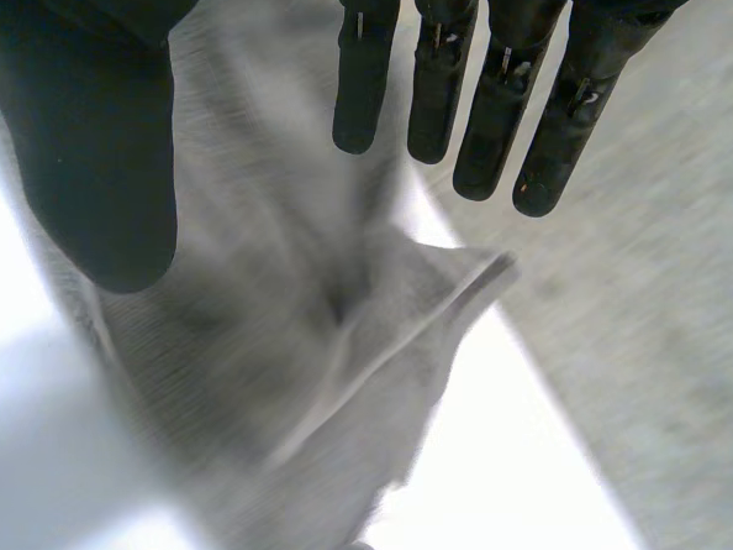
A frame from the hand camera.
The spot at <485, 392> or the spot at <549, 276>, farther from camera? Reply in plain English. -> I'd go with the spot at <549, 276>.
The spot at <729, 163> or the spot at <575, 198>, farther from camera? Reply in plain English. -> I'd go with the spot at <575, 198>.
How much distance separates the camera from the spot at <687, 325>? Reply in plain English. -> 54.0 cm.
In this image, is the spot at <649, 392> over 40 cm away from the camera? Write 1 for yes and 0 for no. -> 1
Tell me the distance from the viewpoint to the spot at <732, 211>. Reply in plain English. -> The spot at <732, 211> sits about 51.3 cm away.
